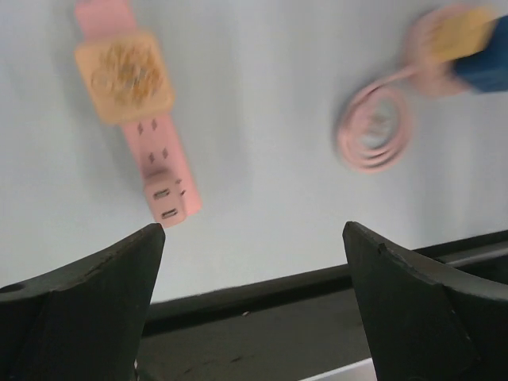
Counting only the direction the gripper points, the blue cube at (484, 69) is ahead of the jaw tips by 22.7 cm.
